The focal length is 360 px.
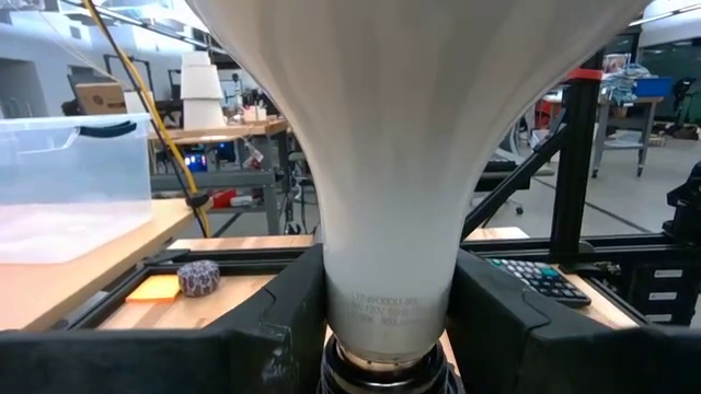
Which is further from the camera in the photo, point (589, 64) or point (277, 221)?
point (277, 221)

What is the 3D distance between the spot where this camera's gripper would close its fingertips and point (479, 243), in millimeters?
615

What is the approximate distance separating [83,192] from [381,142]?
0.86 meters

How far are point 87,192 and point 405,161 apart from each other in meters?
0.87

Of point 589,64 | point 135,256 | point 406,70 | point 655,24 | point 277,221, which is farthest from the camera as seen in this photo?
point 655,24

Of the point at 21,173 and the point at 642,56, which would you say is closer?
the point at 21,173

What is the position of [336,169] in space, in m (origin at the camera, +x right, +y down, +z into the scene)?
(-0.003, -0.006, 0.071)

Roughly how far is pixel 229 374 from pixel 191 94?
2.70 metres

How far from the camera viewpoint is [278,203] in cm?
279.9

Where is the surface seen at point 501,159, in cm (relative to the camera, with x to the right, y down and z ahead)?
(46.3, -12.9, 110.8)

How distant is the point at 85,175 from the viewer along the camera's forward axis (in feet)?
2.31

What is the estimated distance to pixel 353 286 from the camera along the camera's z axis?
81 mm

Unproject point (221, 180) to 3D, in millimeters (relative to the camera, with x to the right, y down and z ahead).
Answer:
(-940, -146, 2530)

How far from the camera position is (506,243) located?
0.67 m

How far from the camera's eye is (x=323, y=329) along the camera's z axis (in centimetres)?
9.1

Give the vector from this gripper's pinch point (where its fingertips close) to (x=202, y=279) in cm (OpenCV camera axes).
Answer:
(-25.5, 10.9, 46.2)

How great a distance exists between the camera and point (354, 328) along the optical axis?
83mm

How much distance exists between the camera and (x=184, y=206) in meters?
1.06

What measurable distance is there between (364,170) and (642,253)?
774 millimetres

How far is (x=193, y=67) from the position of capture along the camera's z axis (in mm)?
2388

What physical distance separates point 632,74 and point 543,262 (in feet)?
13.53

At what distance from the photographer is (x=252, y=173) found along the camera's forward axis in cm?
256.0

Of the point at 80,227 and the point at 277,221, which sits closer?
the point at 80,227

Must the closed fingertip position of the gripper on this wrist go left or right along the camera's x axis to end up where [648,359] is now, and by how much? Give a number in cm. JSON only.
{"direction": "right", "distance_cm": 2.1}

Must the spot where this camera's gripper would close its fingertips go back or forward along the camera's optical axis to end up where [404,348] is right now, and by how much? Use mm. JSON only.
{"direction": "back", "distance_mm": 27}

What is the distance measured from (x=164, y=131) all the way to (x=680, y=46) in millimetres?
5997

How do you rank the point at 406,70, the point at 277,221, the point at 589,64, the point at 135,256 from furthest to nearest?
the point at 277,221, the point at 135,256, the point at 589,64, the point at 406,70
